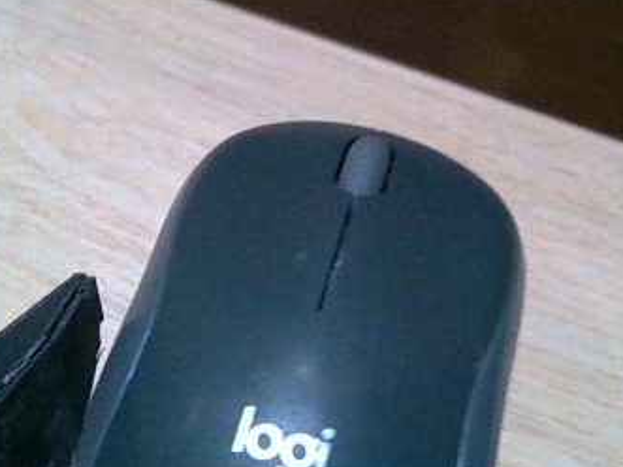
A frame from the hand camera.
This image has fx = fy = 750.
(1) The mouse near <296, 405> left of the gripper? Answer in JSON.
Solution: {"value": true}
